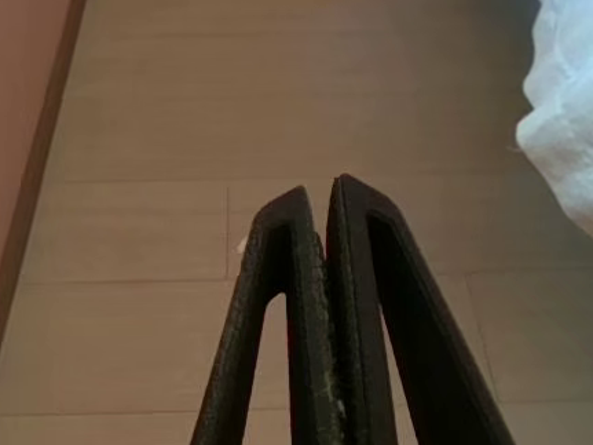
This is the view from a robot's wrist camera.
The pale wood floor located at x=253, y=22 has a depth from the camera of 1550 millimetres.
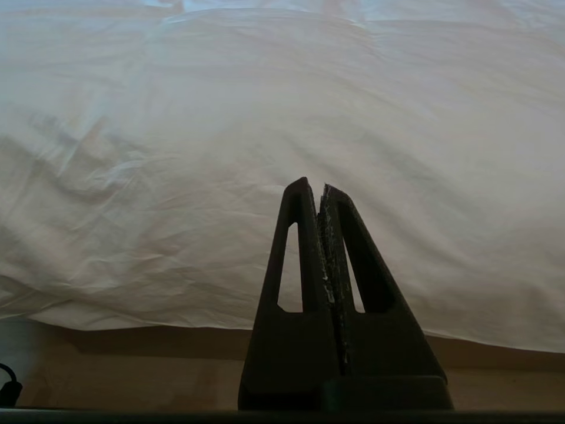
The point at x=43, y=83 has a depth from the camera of 419 millimetres.
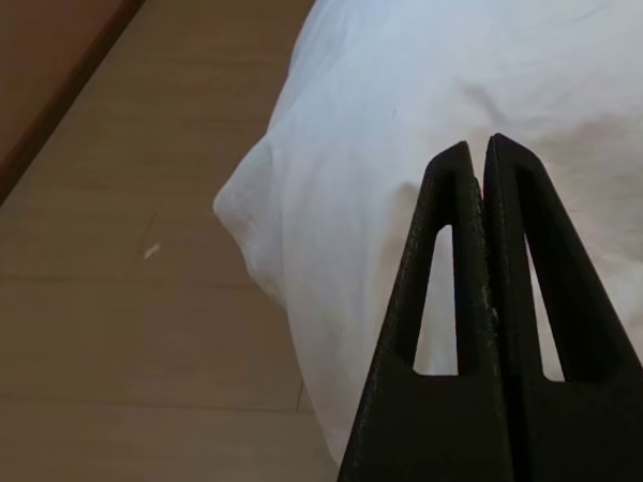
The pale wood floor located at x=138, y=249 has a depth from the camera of 1104 millimetres.
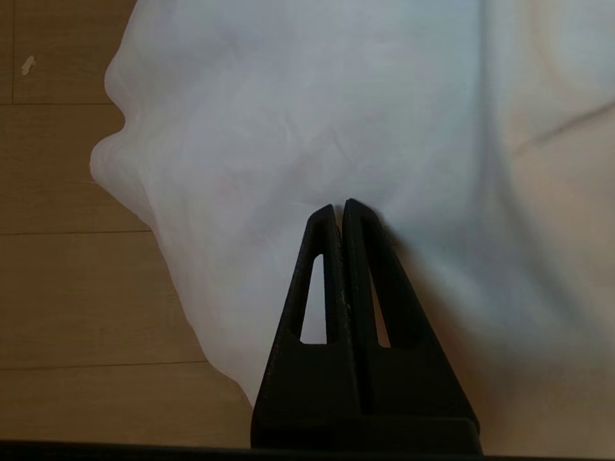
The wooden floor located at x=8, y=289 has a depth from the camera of 580 millimetres.
